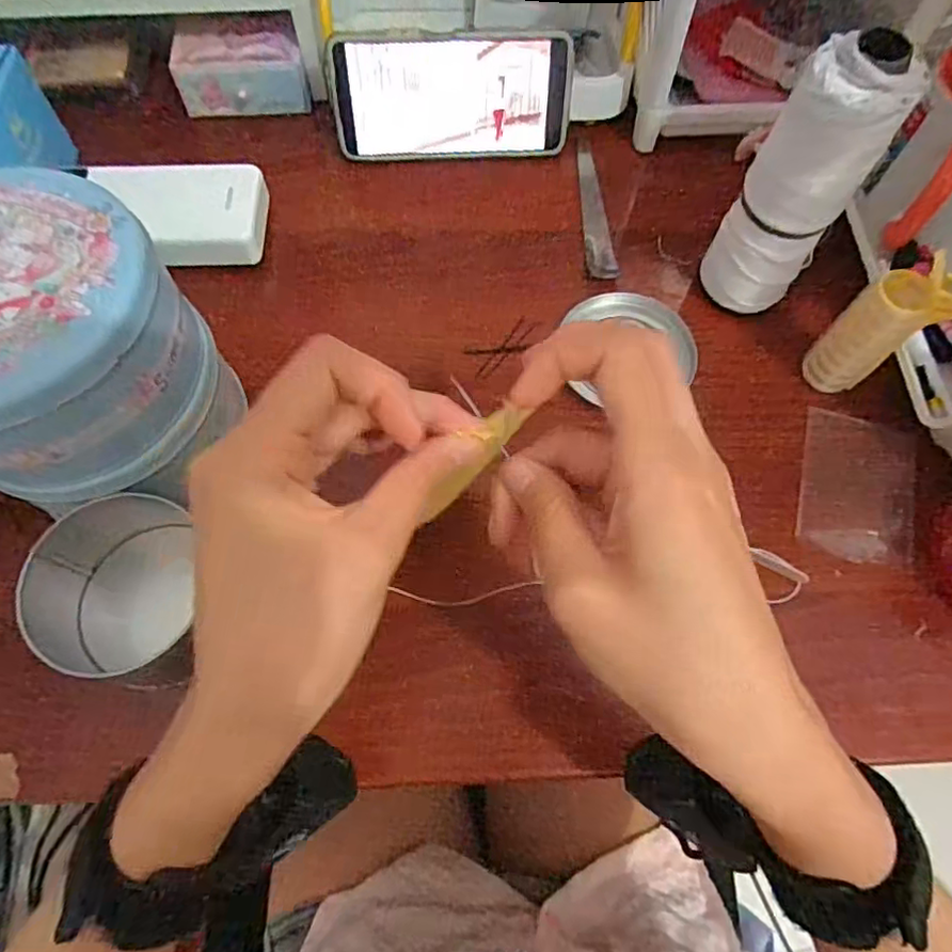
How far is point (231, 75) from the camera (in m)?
0.467
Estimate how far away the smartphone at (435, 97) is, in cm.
45.8
